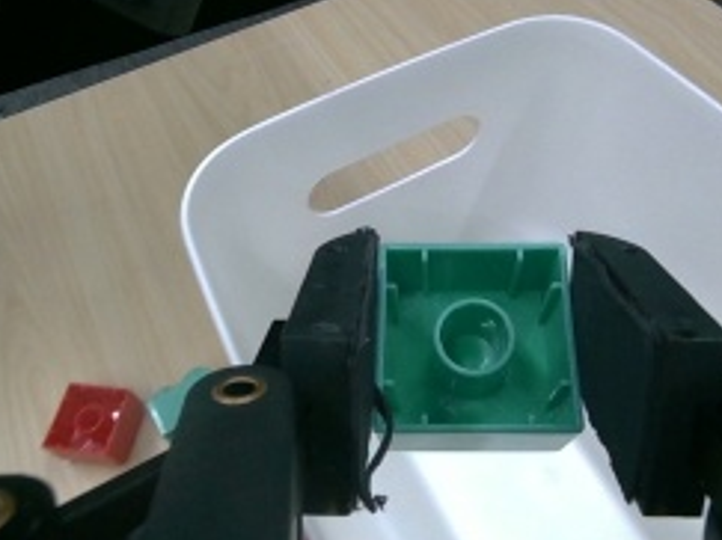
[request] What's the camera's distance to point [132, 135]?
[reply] 0.444 m
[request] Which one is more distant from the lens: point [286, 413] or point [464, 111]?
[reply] point [464, 111]
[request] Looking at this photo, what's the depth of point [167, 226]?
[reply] 0.398 m
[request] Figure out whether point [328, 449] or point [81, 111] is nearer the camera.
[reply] point [328, 449]
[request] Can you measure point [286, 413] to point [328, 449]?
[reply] 0.013 m
